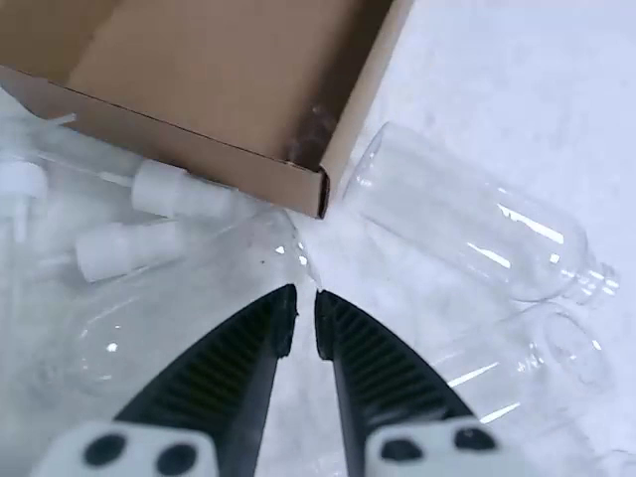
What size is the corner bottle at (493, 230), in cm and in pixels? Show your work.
Real size ≈ 12.2 cm
Edges: (360, 160), (594, 283)
Apparent size = √((594 − 360)² + (283 − 160)²) = 264 px
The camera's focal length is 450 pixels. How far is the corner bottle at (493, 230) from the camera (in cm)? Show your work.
Distance from the camera = focal length × real size ÷ apparent size = 450 × 12.2 ÷ 264 = 20.8 cm
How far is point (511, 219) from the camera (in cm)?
21.5
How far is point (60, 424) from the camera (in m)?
0.192
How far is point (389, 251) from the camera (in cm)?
21.1
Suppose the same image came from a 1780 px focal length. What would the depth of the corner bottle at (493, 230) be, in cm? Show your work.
Distance from the camera = focal length × real size ÷ apparent size = 1780 × 12.2 ÷ 264 = 82.3 cm
